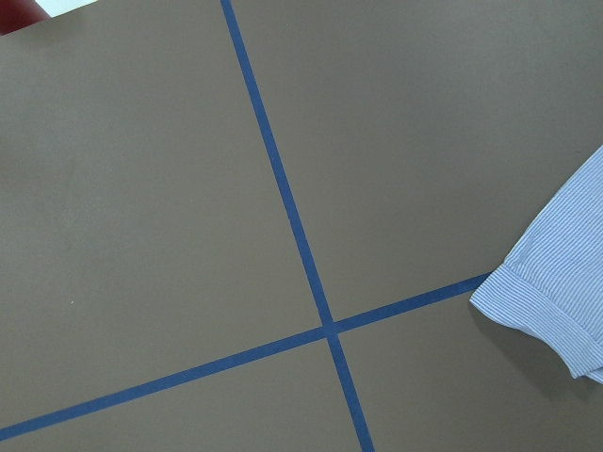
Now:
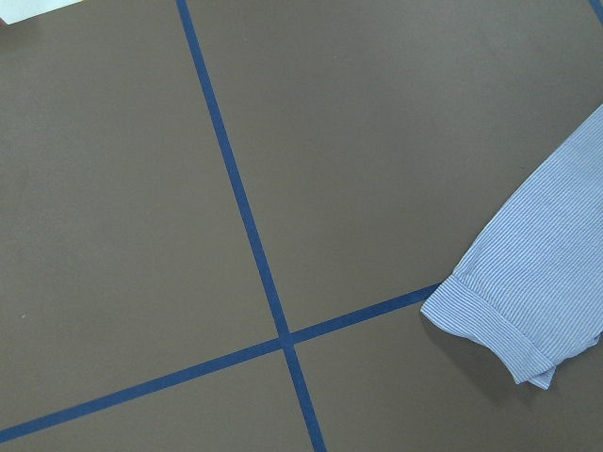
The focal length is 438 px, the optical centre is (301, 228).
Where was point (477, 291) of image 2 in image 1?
[530, 281]
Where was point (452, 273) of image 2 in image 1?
[503, 262]
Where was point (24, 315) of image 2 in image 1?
[72, 302]
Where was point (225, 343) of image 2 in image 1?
[269, 331]
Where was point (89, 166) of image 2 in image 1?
[133, 154]
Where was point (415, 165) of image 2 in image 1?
[463, 150]
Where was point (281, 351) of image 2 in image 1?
[325, 340]
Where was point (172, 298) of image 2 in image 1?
[216, 285]
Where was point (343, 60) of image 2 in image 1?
[387, 43]
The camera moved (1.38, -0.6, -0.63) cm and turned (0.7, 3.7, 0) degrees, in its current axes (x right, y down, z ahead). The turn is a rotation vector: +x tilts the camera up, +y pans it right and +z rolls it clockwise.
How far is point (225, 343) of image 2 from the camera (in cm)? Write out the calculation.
In image 1: (269, 331)
Lens distortion: small
Corrected for the turn = (269, 331) rotated by (-0.7, -3.7, 0) degrees = (240, 337)
Shift in x = 240 - 225 = 15 px
Pixels from centre = 240 - 301 = -61 px
Depth = (focal length × move right - pixels from centre × move ahead) / shift = (438 × 1.38 - (-61) × (-0.63)) / 15 = (604.44 - 38.43) / 15 = 566.01 / 15 = 37.7 cm
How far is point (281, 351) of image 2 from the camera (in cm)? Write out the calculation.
In image 1: (325, 340)
Lens distortion: small
Corrected for the turn = (325, 340) rotated by (-0.7, -3.7, 0) degrees = (297, 346)
Shift in x = 297 - 281 = 16 px
Pixels from centre = 297 - 301 = -4 px
Depth = (focal length × move right - pixels from centre × move ahead) / shift = (438 × 1.38 - (-4) × (-0.63)) / 16 = (604.44 - 2.52) / 16 = 601.92 / 16 = 37.6 cm
